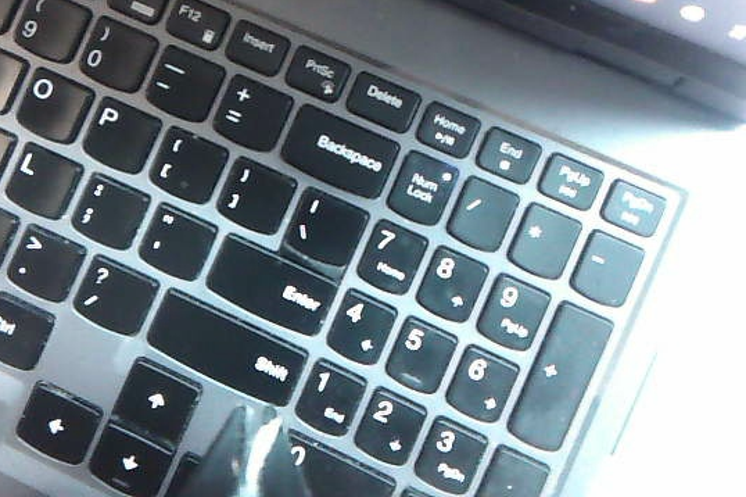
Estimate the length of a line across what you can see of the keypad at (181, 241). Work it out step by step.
Physical size ≈ 12.2 cm
Opposite edges: (84, 470), (274, 24)
Size in the image = √((274 - 84)² + (470 - 24)²) = 485 px
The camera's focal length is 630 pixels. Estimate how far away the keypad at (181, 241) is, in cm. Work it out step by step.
Distance = focal length · physical size / size in the image = 630 · 12.2 / 485 = 15.8 cm
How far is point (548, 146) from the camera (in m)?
0.154
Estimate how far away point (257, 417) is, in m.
0.157
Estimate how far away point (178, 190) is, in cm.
16.0
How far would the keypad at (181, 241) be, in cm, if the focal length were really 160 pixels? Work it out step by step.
Distance = focal length · physical size / size in the image = 160 · 12.2 / 485 = 4.0 cm
